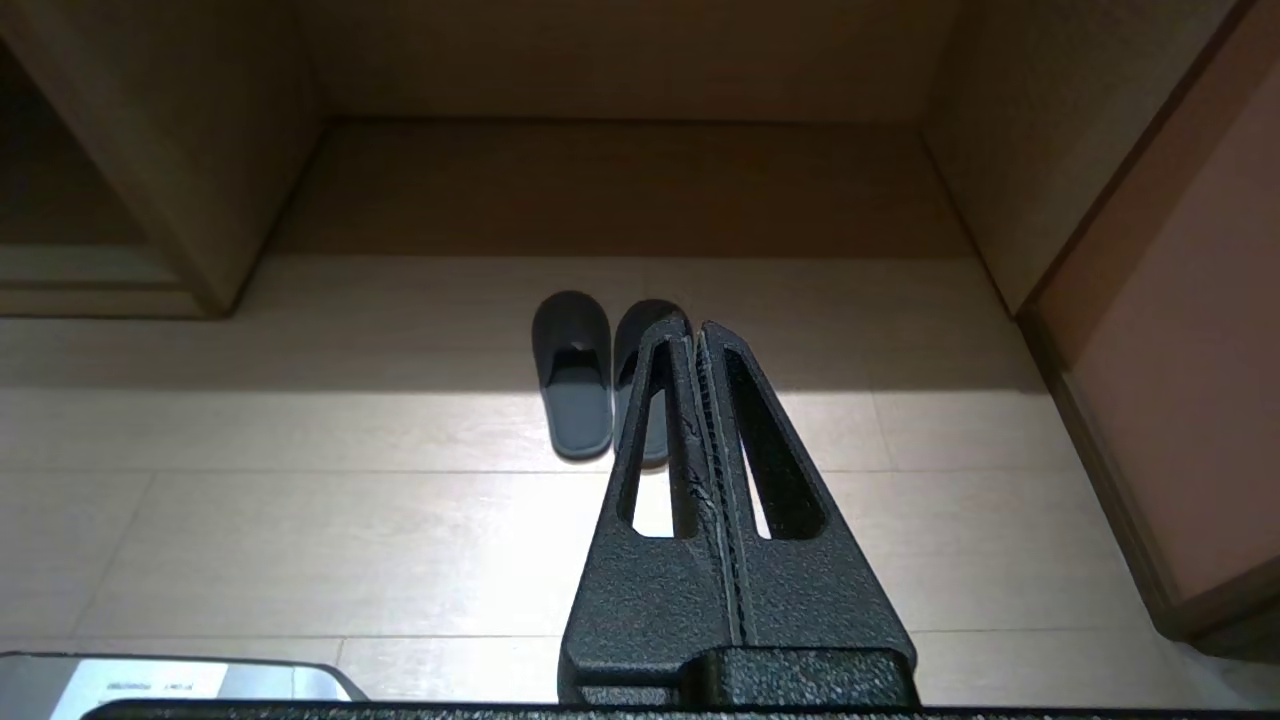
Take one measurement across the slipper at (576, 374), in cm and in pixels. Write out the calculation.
Physical size: about 9.3 cm
Edges: (539, 376), (607, 374)
Size in the image = sqrt((607 - 539)^2 + (376 - 374)^2) = 68 px
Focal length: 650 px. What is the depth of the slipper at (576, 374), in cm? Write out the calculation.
Distance = focal length * physical size / size in the image = 650 * 9.3 / 68 = 88.9 cm
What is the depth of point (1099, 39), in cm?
79.6
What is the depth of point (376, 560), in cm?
73.8
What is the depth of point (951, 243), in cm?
108.8
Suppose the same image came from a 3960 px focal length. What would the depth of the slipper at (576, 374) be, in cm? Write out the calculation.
Distance = focal length * physical size / size in the image = 3960 * 9.3 / 68 = 541.6 cm
